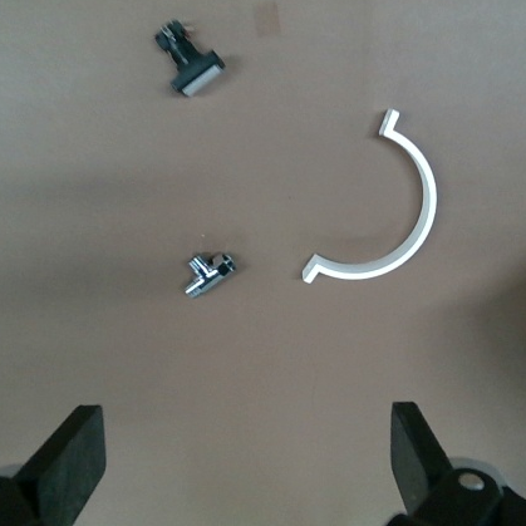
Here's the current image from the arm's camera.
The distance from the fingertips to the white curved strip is 345 mm.
